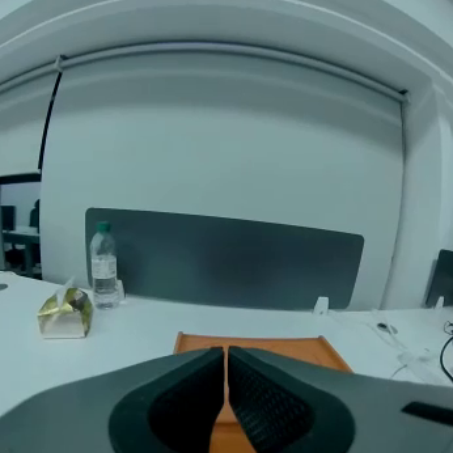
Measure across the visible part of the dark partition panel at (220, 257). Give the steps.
True size ≈ 25.4 cm
Opposite edges: (216, 305), (225, 218)
Apparent size = sqrt((225 - 216)^2 + (305 - 218)^2) = 87 px
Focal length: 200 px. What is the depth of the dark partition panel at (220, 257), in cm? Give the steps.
Depth = focal length * true size / apparent size = 200 * 25.4 / 87 = 58.4 cm
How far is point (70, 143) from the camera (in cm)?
72.7
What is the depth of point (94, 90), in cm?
68.6
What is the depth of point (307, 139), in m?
0.736
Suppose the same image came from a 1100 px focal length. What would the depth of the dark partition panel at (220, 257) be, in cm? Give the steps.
Depth = focal length * true size / apparent size = 1100 * 25.4 / 87 = 321.1 cm
